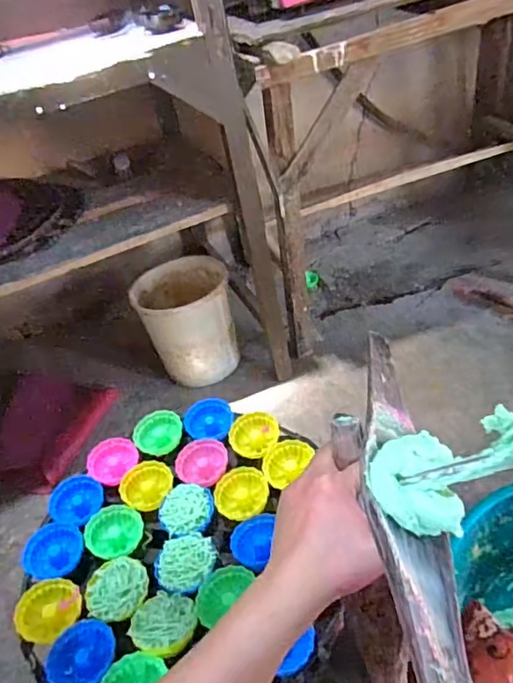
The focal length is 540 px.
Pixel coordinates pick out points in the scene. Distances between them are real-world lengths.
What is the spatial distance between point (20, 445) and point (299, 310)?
71.4cm

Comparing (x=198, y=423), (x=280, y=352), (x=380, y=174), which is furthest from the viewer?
(x=380, y=174)

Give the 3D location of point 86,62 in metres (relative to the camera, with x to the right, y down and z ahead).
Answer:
(-0.255, -0.420, 0.807)

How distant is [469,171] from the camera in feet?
5.64

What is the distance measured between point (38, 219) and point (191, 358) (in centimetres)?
44.2

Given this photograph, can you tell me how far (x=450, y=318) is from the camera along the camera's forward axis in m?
1.32

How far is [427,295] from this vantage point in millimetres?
1458

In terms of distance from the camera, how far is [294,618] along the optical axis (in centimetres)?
32.4

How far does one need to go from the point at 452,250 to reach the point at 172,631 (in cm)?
143.1

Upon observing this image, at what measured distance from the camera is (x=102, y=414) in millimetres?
1320

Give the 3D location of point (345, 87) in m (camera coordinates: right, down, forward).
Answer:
(0.156, -0.447, 0.943)

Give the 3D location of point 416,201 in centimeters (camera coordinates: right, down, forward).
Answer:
(52.6, -46.1, 176.9)

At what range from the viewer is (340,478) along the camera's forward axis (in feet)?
1.17

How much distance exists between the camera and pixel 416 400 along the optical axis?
119.7 centimetres

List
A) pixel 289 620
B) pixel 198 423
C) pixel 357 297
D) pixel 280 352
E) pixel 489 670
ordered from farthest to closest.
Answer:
1. pixel 357 297
2. pixel 280 352
3. pixel 198 423
4. pixel 489 670
5. pixel 289 620

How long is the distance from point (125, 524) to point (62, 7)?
1.19 m

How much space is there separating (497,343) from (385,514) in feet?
3.33

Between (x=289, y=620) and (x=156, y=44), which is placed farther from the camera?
(x=156, y=44)

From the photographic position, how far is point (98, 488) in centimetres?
63.3

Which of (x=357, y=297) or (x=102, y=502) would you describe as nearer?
(x=102, y=502)

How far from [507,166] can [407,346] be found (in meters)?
0.78

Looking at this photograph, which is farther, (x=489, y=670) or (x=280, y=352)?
(x=280, y=352)

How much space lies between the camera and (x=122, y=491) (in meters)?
0.63
